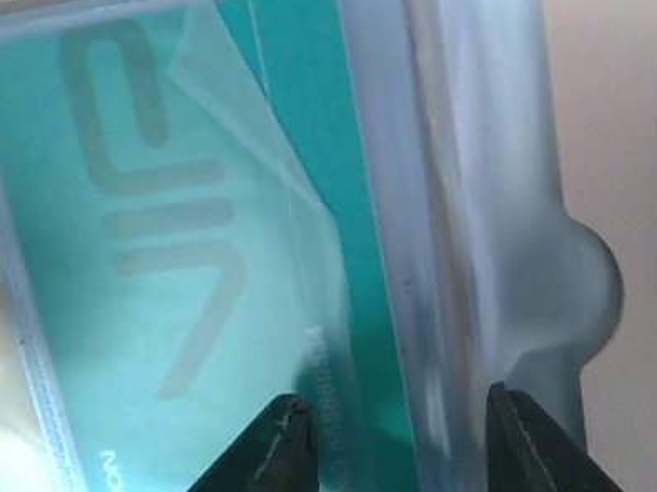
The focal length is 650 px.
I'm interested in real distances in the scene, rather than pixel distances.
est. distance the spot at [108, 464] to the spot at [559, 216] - 0.080 meters
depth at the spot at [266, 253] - 0.093 meters
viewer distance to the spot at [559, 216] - 0.089 meters
